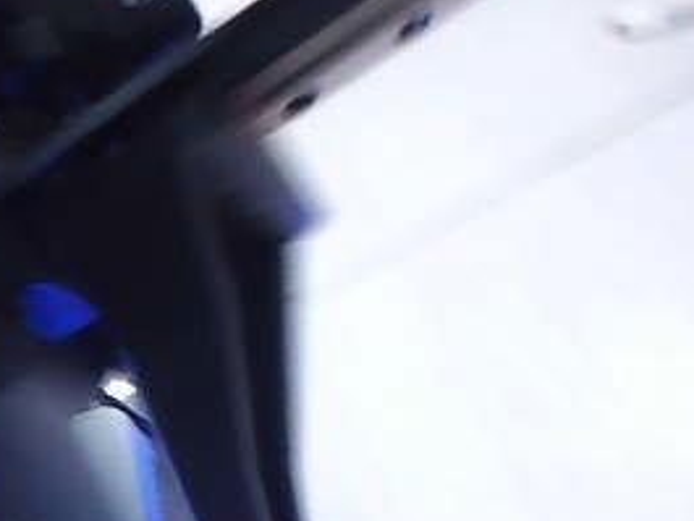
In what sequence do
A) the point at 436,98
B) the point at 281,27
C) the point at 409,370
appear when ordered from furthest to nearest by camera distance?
the point at 436,98, the point at 409,370, the point at 281,27

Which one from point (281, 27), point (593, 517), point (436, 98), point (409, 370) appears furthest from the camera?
point (436, 98)

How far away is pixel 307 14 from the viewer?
6.32 inches

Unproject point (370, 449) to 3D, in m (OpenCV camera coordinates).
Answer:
(0.010, 0.080, 0.514)

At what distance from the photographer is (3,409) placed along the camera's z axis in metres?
0.156

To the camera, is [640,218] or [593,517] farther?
[640,218]

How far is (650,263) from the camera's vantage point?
0.523m

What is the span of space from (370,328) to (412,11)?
0.401m

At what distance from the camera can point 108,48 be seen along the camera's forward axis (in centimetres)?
16.4

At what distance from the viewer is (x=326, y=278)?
603mm

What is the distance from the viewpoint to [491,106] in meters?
0.644

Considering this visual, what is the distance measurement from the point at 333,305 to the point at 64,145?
1.442ft

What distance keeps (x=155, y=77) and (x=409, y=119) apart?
1.709 feet

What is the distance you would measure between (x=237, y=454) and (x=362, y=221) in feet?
1.545

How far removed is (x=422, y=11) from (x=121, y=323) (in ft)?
0.202

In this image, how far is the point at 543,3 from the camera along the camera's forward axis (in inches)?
27.02

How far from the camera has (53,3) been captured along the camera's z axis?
158mm

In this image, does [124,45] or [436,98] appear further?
[436,98]

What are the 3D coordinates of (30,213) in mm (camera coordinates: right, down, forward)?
(-42, -6, 154)

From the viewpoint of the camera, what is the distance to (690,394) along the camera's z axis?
0.471 meters

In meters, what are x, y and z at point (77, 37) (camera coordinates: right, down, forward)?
(-0.037, -0.031, 0.163)

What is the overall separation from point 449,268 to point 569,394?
0.100 meters
